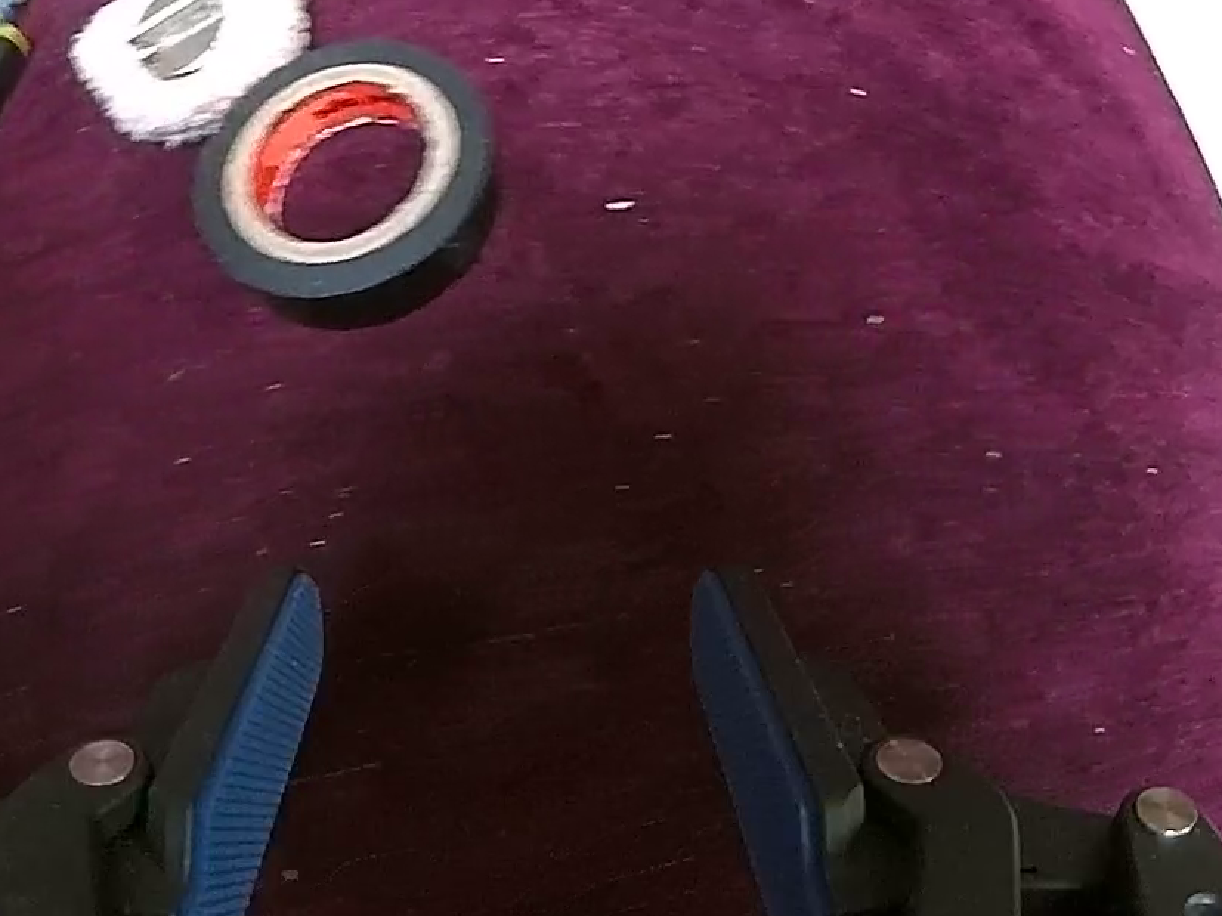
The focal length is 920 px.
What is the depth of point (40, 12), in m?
0.236
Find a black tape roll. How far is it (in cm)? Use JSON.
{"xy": [370, 278], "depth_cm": 16.6}
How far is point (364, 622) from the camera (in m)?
0.157
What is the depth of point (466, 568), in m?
0.158
